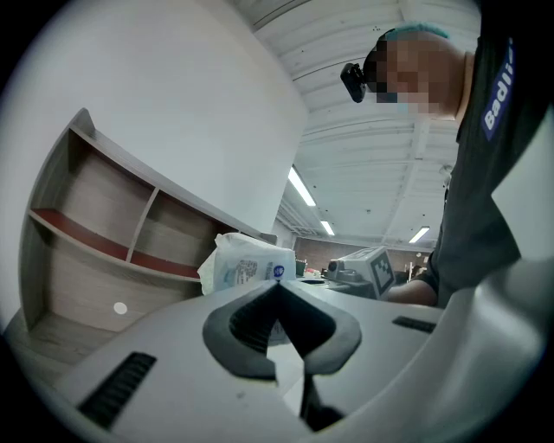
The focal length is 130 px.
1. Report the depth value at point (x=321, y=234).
5754 millimeters
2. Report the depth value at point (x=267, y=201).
839 millimeters
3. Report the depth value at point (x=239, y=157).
632 millimeters
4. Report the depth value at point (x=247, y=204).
701 millimeters
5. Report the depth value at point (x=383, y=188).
2308 millimeters
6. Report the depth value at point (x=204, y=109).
436 millimeters
